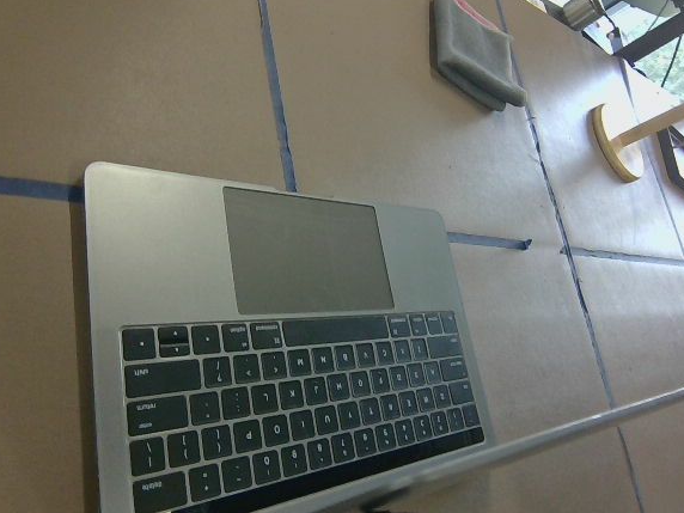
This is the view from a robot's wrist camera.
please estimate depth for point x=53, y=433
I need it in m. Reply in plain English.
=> Seen from the camera, point x=53, y=433 lies at a depth of 0.265 m.
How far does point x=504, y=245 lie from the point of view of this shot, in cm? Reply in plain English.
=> From where the picture was taken, point x=504, y=245 is about 57.0 cm away.
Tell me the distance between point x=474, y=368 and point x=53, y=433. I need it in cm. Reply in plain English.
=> The distance of point x=474, y=368 from point x=53, y=433 is about 31.7 cm.
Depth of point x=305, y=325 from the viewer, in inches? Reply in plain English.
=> The estimated depth of point x=305, y=325 from the camera is 14.5 in.
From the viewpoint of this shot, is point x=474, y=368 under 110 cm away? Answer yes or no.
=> Yes.
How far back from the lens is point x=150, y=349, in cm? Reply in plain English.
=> Measured from the camera, point x=150, y=349 is 29.9 cm away.
